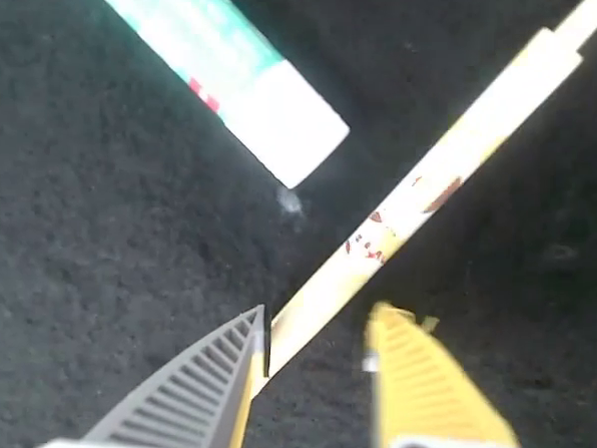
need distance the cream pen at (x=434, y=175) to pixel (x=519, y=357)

roughly 0.06 meters

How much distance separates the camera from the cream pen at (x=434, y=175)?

roughly 0.12 meters

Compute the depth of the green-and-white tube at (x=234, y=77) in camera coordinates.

roughly 0.11 meters

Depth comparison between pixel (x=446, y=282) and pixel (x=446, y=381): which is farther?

pixel (x=446, y=282)

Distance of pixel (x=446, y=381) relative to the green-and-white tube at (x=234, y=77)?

roughly 0.08 meters

